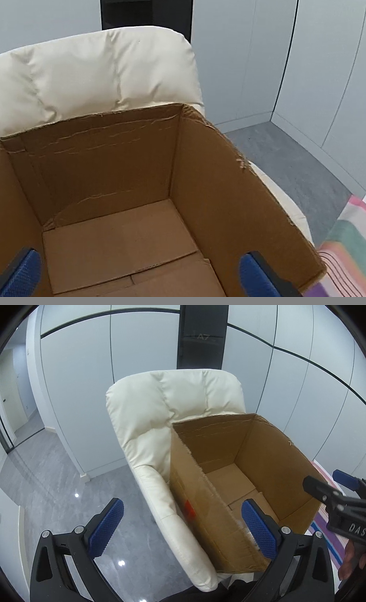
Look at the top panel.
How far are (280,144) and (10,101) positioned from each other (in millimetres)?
1429

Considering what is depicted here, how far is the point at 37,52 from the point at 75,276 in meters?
0.409

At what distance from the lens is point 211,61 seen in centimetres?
111.0

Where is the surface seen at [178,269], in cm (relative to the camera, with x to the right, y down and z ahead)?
(-0.2, 19.5, 37.2)

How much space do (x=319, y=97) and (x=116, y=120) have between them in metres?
1.332

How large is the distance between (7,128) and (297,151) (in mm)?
1484

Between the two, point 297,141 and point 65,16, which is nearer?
point 65,16

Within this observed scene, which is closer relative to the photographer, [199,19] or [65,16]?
[65,16]

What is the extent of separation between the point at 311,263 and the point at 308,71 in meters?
1.389

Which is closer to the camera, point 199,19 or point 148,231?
point 148,231

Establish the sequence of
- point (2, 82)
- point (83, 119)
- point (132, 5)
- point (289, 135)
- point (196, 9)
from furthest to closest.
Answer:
point (289, 135), point (196, 9), point (132, 5), point (2, 82), point (83, 119)

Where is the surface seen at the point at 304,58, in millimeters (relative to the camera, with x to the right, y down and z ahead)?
(735, -545, 1284)

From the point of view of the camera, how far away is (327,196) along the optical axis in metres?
1.157

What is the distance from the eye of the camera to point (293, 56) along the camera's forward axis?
1.352 metres

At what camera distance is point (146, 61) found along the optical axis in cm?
47.7

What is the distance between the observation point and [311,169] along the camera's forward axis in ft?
4.307

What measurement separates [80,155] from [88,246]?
162mm

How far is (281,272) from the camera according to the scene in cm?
23.1

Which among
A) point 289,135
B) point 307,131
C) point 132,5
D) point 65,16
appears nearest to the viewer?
point 65,16

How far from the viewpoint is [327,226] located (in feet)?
3.294

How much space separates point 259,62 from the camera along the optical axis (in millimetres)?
1282

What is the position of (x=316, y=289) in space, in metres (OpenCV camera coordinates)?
(0.236, 0.219, 0.323)

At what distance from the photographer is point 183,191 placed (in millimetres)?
431
